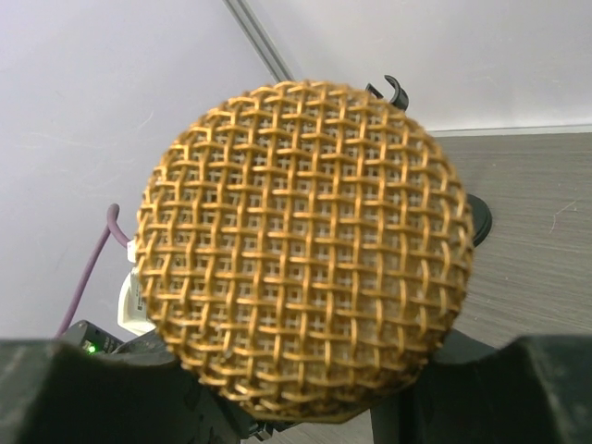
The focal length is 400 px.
> How far away from the viewer does point (167, 134) sit?
79.3 cm
> how much behind point (303, 166) is point (413, 107)
69.8 cm
> What's nearer the camera in this picture, point (77, 142) or point (217, 148)?
point (217, 148)
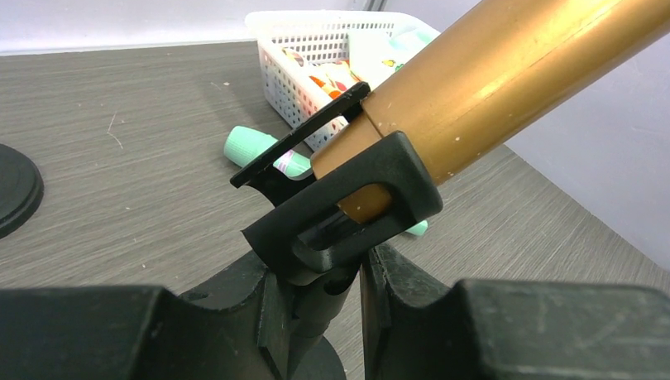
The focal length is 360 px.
> How far away from the viewer does point (574, 254) sit?
47.7 cm
> how much behind point (59, 146) is point (537, 231)
14.7 cm
> What's nearer the camera in this picture, point (263, 106) or point (31, 230)?
point (31, 230)
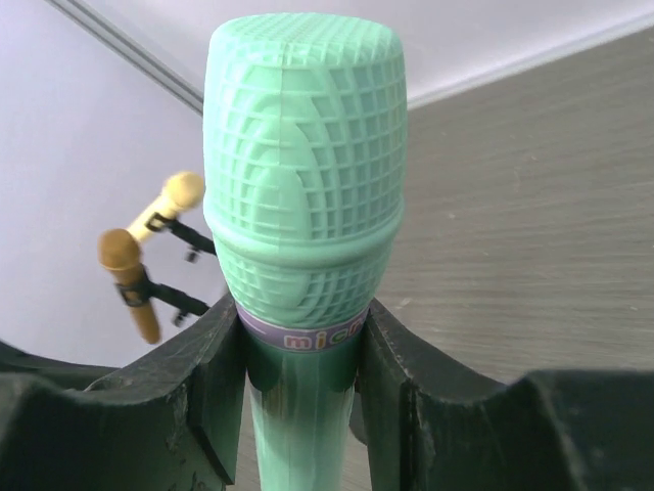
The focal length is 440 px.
> How far away from the viewer does point (58, 196) sit?
72.8 cm
> how much behind point (334, 76) is point (449, 124)
55.7 cm
> What's nearer the camera in this picture, point (154, 64) or point (358, 31)?
point (358, 31)
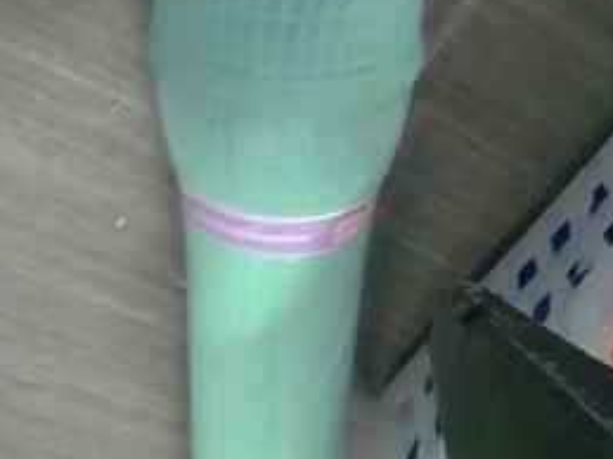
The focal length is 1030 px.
> How far away from the viewer does point (230, 266) sit?
18.0 cm
> how much behind point (117, 39) is point (562, 209)
3.4 cm
